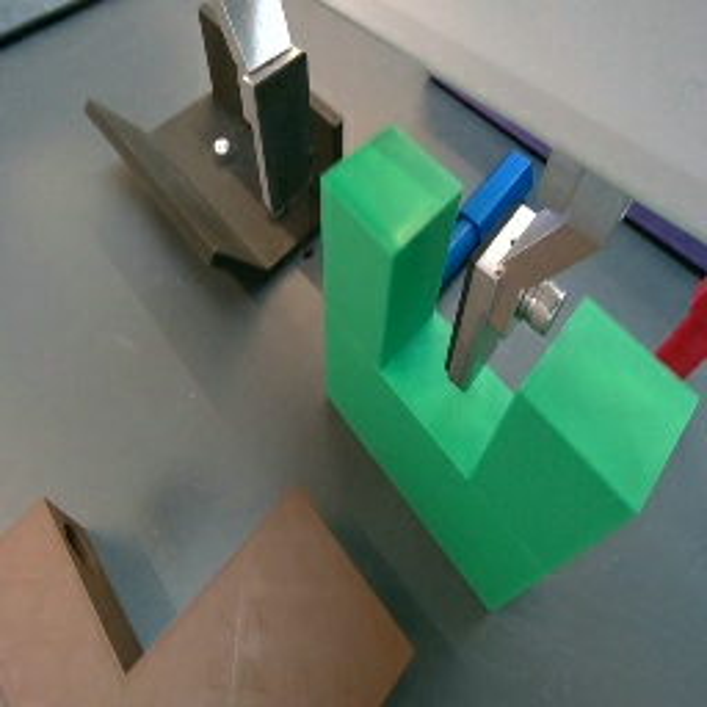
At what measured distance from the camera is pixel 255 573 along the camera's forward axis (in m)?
0.15

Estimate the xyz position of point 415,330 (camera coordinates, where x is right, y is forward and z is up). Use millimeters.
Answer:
(25, 157, 6)

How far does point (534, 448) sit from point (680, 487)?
0.14 m

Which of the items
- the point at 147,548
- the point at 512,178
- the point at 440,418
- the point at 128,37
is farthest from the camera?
the point at 128,37

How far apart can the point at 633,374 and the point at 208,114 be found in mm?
272

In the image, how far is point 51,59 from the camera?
318 millimetres

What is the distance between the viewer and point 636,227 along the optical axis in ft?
0.85

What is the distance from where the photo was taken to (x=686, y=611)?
0.17 meters

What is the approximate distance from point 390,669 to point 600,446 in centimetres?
8.4

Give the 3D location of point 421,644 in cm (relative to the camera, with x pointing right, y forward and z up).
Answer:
(2.9, 16.6, -8.5)

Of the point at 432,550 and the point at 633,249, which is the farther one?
the point at 633,249

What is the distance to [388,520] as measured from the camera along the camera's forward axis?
18.5 centimetres

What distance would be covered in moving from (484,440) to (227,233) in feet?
0.52

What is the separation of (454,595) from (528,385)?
10.0cm

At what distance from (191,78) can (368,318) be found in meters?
0.25

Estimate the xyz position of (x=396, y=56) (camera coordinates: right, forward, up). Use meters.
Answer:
(0.039, 0.327, 0.170)

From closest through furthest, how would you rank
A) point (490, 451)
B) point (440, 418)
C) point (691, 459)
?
point (490, 451) → point (440, 418) → point (691, 459)

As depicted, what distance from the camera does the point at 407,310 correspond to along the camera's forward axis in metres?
0.14

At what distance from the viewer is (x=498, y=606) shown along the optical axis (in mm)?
163

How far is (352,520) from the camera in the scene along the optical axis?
18.5cm

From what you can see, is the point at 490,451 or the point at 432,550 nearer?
the point at 490,451

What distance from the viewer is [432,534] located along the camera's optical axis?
0.18 m

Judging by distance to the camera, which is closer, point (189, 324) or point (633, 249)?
point (189, 324)
